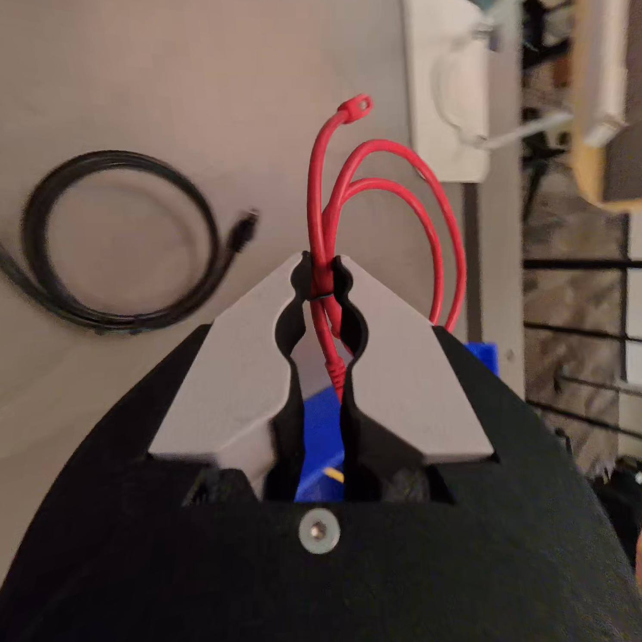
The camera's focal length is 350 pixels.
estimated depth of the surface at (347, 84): 0.321 m.
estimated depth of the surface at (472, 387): 0.078 m.
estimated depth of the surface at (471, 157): 0.461 m.
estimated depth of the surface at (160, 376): 0.080 m.
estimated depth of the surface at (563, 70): 2.066 m.
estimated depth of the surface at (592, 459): 3.635 m.
